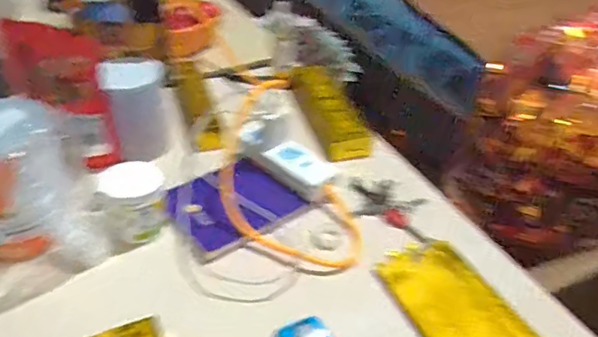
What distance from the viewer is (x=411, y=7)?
154.5cm

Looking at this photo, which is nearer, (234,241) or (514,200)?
(234,241)

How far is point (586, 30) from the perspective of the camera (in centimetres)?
101.9

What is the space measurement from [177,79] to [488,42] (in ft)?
2.67

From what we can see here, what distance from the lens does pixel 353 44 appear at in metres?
1.67

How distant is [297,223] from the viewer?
2.335 ft

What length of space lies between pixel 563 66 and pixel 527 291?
0.47m

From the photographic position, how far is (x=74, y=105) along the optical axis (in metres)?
0.70

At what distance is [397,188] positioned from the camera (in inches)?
30.89

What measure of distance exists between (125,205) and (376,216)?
329 mm

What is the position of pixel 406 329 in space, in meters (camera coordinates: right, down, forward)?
(0.125, 0.188, 0.618)

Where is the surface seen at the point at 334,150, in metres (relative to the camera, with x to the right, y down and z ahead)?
(0.055, -0.028, 0.814)

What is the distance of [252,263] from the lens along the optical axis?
0.66 m

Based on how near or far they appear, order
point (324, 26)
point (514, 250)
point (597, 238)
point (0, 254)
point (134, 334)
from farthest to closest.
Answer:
point (324, 26), point (514, 250), point (597, 238), point (0, 254), point (134, 334)

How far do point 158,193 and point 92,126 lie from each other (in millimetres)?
142

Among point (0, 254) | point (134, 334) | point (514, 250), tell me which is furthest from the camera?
point (514, 250)

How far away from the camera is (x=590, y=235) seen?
0.92 metres

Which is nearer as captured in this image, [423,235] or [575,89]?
[423,235]

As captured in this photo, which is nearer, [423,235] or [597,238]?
[423,235]

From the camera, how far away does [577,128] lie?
0.93m

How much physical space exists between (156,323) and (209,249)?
0.437 ft

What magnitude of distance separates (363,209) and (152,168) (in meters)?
0.29

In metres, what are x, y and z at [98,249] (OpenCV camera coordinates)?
(-0.247, 0.099, 0.652)
